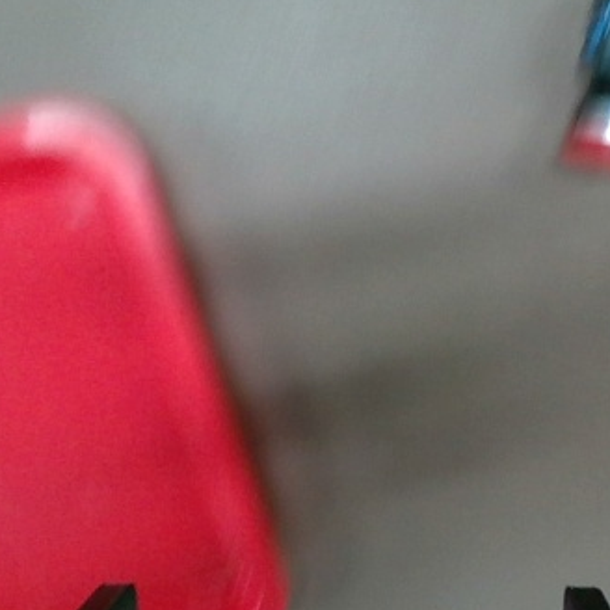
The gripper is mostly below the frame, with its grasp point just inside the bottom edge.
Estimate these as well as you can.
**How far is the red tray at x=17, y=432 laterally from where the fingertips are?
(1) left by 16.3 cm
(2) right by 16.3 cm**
1

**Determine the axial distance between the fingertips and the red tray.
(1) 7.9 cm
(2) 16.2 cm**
2

